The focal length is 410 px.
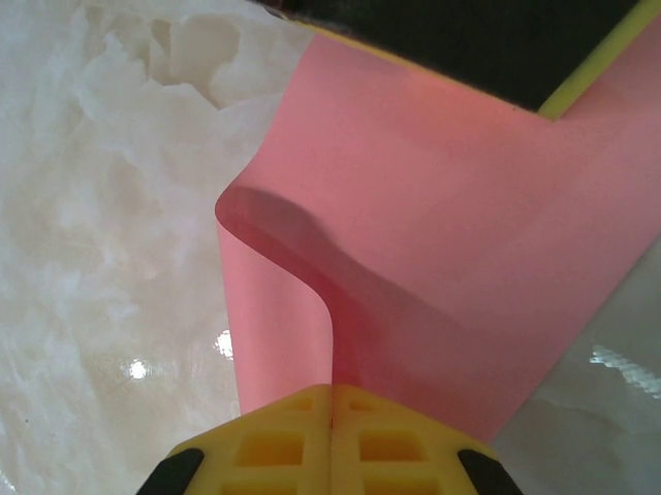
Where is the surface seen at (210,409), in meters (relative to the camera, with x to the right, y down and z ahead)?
(-0.037, 0.049, 0.125)

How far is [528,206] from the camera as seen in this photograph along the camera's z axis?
94 millimetres

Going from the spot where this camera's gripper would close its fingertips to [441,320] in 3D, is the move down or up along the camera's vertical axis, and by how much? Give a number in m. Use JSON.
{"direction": "up", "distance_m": 0.018}

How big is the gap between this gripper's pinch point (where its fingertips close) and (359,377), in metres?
0.016

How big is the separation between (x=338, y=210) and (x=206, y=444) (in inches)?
2.62

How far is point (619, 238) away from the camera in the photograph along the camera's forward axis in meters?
0.087

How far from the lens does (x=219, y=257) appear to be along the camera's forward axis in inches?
4.96

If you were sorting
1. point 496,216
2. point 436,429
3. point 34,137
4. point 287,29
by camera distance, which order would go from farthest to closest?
point 34,137
point 287,29
point 496,216
point 436,429

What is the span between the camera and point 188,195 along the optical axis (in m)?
0.131

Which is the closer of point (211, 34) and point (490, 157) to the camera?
point (490, 157)

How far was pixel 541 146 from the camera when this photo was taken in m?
0.093

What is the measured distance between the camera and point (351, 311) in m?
0.109

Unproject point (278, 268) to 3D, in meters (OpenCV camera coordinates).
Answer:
(-0.015, 0.005, 0.116)

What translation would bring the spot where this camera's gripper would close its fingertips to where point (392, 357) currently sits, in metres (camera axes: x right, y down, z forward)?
(0.015, -0.008, 0.011)

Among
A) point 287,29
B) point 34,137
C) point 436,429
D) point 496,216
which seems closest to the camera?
point 436,429

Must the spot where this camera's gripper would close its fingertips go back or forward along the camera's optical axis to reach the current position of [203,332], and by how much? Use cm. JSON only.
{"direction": "forward", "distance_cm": 3.4}

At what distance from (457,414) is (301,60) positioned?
4.13 inches

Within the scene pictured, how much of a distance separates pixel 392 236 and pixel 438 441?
0.174ft

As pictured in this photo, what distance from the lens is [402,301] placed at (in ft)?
0.342

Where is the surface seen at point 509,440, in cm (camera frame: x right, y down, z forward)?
(4.2, 4.4, 9.4)

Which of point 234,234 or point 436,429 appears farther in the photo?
point 234,234

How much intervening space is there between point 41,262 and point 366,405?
0.146 meters

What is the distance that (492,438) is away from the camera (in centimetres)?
9.5

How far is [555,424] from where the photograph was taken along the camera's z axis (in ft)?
0.297

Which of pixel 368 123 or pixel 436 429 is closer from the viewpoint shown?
pixel 436 429

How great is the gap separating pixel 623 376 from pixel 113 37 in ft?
0.615
